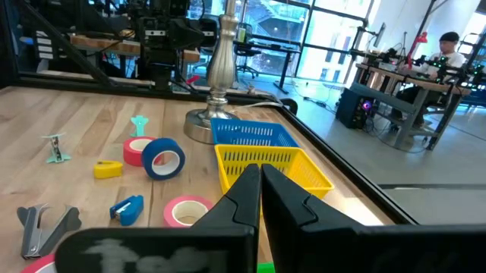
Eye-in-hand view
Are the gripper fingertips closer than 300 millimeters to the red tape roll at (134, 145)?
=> Nope
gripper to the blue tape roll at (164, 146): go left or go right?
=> Left.
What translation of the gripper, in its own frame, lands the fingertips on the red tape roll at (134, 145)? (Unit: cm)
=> In the gripper's frame, the offset from the fingertips to the red tape roll at (134, 145) is 19.5 centimeters to the left, 10.7 centimeters down and 29.2 centimeters forward.
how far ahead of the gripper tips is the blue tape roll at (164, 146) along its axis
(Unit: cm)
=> Estimated 23.4 centimeters.
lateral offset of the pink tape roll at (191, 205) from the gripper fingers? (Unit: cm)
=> Approximately 7.4 centimeters to the left.
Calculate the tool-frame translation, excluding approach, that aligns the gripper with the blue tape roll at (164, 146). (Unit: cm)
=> Go 12.3 centimeters to the left and 8.5 centimeters down.
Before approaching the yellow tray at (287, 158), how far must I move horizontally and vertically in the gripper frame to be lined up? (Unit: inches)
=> To center the yellow tray at (287, 158) on the tool axis, the gripper moves 2.7 inches to the right and 5.2 inches down.
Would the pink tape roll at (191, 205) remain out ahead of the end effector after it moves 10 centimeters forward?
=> Yep
